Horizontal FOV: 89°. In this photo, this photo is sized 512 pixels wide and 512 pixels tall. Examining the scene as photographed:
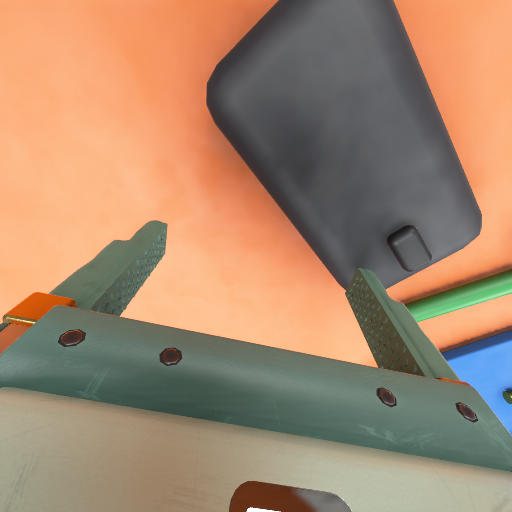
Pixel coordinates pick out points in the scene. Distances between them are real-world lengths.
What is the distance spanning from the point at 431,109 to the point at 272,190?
0.292ft

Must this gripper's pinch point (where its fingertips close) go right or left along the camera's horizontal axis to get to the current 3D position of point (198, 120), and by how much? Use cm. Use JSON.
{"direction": "left", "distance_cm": 4.0}

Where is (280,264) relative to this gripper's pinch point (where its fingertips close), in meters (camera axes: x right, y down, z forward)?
(0.017, 0.005, 0.064)

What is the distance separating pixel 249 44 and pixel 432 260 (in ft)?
0.53

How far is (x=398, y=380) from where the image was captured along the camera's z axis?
0.217 feet

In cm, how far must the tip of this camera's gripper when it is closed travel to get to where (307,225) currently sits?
3.6

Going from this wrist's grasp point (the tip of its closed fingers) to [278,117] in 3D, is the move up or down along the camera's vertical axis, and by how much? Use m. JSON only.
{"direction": "up", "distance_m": 0.072}

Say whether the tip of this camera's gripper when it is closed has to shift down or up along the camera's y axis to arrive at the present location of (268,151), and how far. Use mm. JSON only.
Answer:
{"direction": "up", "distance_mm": 58}

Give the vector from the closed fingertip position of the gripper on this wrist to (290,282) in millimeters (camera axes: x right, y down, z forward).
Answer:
(26, 20, 72)

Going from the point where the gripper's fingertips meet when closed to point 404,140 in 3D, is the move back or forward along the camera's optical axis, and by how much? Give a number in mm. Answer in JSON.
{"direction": "back", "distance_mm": 19}

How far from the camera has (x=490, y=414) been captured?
0.06 m

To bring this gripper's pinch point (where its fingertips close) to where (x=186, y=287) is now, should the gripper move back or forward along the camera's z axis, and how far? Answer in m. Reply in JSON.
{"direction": "forward", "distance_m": 0.077}

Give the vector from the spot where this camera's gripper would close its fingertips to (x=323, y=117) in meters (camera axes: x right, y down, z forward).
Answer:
(0.030, -0.072, -0.023)

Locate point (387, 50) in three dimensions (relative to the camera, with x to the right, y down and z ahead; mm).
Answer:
(59, -93, 117)

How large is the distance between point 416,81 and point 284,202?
0.09 m

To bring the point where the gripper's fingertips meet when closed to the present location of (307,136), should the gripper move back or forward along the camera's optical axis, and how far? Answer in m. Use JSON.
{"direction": "back", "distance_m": 0.019}

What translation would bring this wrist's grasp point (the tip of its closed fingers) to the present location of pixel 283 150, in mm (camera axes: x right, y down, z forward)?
(11, -58, -15)

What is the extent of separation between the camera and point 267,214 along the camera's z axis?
196 millimetres

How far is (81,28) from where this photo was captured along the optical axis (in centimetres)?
14.7

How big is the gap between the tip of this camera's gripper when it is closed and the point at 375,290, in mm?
63
